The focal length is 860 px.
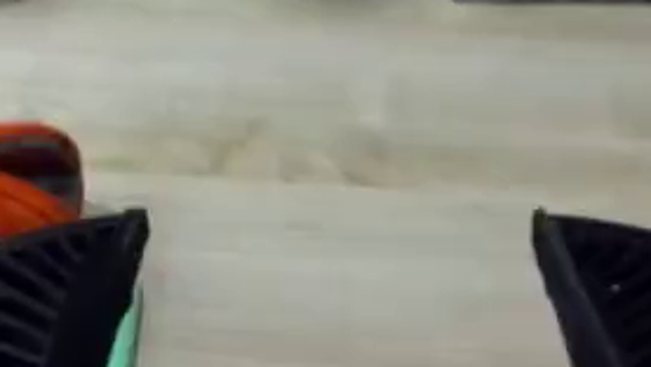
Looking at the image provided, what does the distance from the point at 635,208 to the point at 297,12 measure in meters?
0.239

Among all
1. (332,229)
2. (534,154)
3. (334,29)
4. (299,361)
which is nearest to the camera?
(299,361)

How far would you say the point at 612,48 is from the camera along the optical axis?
51.9cm

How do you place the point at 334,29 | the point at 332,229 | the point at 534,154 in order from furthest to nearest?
the point at 334,29, the point at 534,154, the point at 332,229

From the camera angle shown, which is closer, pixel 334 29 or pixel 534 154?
pixel 534 154

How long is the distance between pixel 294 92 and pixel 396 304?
15.2 centimetres

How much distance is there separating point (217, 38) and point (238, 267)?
0.564 feet

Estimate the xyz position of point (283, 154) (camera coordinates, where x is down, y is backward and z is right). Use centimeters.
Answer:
(-1.6, -46.4, -2.3)

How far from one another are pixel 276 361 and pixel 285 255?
0.188 feet

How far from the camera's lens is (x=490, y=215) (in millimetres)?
436

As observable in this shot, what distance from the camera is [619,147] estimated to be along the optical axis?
1.529 ft

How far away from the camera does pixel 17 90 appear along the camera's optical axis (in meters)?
0.498

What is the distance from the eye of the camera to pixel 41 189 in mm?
380

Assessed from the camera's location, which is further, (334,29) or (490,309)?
(334,29)

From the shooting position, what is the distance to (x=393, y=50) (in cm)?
51.9

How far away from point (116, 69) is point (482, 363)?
0.275m

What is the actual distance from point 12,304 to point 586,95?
40.6 cm

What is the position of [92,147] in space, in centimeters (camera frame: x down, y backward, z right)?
(-2.0, -46.9, -12.7)

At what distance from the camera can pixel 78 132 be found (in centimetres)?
47.6

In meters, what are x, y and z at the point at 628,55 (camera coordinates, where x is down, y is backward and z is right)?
(-0.077, -0.514, 0.183)

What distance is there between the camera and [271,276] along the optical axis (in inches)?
16.25

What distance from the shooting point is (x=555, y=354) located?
0.386m
